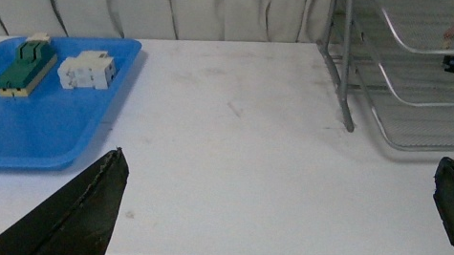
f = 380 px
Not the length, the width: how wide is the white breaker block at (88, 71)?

Approx. 3.4 inches

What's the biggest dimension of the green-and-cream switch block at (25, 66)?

Approx. 4.8 inches

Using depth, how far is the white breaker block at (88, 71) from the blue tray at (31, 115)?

Approx. 4.0 inches

